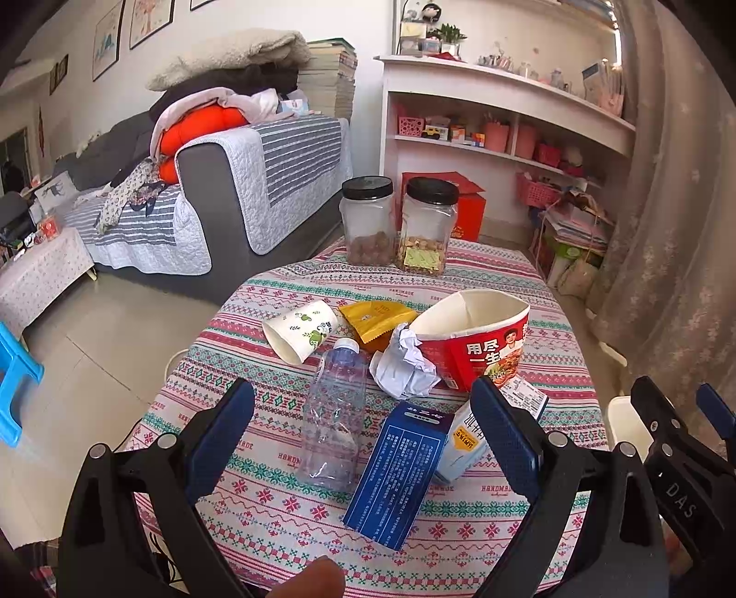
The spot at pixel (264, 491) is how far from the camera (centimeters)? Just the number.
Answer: 22.5
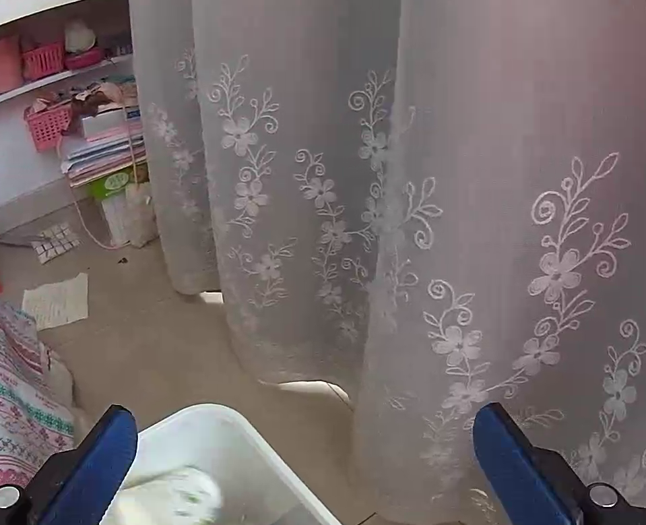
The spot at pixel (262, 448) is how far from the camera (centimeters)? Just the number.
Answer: 31.1
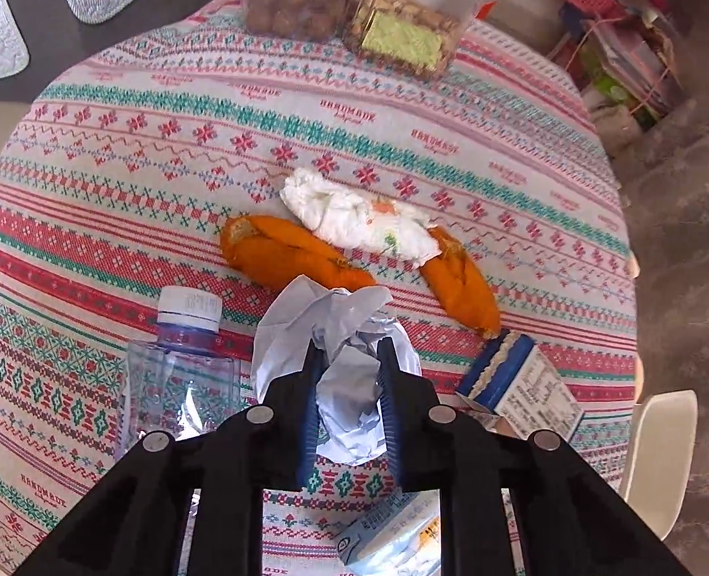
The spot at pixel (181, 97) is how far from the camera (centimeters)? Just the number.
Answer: 19.9
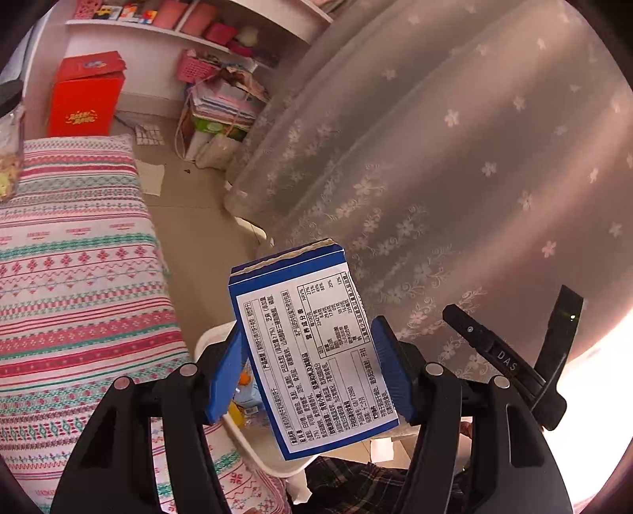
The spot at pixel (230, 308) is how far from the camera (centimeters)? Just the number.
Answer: 61.8
